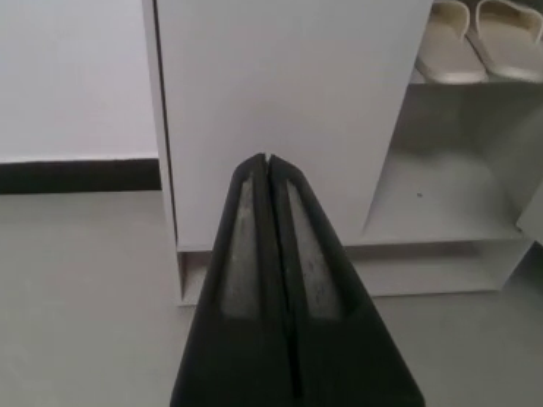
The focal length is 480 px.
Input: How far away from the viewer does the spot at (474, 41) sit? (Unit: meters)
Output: 0.618
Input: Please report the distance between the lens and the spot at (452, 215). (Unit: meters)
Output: 0.728
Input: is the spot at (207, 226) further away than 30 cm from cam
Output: Yes.
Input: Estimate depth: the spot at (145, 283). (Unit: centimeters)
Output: 76.4
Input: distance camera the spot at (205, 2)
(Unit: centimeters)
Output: 39.6
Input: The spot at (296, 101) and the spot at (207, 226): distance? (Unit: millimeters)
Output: 198
